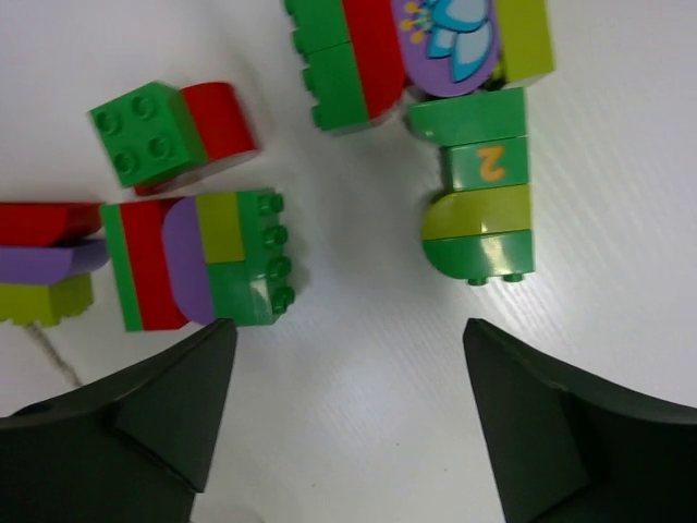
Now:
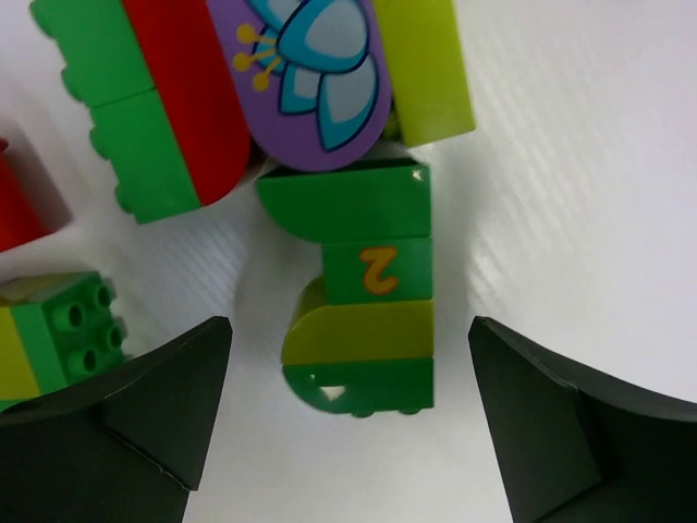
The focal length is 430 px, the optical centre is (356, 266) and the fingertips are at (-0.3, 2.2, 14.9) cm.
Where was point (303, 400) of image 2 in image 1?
[436, 268]
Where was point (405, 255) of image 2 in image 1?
[510, 151]
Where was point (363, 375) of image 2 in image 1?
[479, 246]
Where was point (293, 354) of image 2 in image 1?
[429, 231]
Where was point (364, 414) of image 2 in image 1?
[479, 281]
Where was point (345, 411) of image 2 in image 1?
[466, 277]
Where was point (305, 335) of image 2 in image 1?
[438, 215]
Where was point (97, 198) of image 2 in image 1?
[281, 132]
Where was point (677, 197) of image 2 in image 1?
out of view
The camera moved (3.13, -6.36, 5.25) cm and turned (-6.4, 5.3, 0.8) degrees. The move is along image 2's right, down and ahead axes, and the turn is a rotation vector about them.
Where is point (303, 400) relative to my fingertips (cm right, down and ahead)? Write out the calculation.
Match in image 1: (436, 268)
Lens distortion: small
With the camera's turn undone = (436, 268) rotated by (6.4, -5.3, -0.8) degrees = (395, 219)
Parallax in y = 219 - 400 = -181 px
Pixels from centre = 219 - 266 = -47 px
Depth = (focal length * move down - pixels from centre * move ahead) / parallax = (430 * (-6.36) - (-47) * 5.25) / (-181) = (-2734.8 - (-246.75)) / (-181) = -2488.05 / (-181) = 13.7 cm
Right of the camera = (x - centre x) * depth / focal length = (303 - 356) * 13.7 / 430 = -1.7 cm
Down from the camera = (y - centre y) * depth / focal length = (400 - 266) * 13.7 / 430 = 4.3 cm
Offset = (right, down, depth) - fingertips = (-1.7, 4.3, 13.7) - (-0.3, 2.2, 14.9) = (-1.4, 2.1, -1.2) cm
Between the fingers? yes
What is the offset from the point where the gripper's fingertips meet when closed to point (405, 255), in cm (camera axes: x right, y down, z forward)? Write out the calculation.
Match in image 1: (510, 151)
Lens distortion: small
With the camera's turn undone = (510, 151) rotated by (6.4, -5.3, -0.8) degrees = (469, 100)
Parallax in y = 100 - 255 = -155 px
Pixels from centre = 100 - 266 = -166 px
Depth = (focal length * move down - pixels from centre * move ahead) / parallax = (430 * (-6.36) - (-166) * 5.25) / (-155) = (-2734.8 - (-871.5)) / (-155) = -1863.3 / (-155) = 12.0 cm
Right of the camera = (x - centre x) * depth / focal length = (405 - 356) * 12.0 / 430 = 1.4 cm
Down from the camera = (y - centre y) * depth / focal length = (255 - 266) * 12.0 / 430 = -0.3 cm
Offset = (right, down, depth) - fingertips = (1.4, -0.3, 12.0) - (-0.3, 2.2, 14.9) = (1.7, -2.5, -2.9) cm
Between the fingers? no
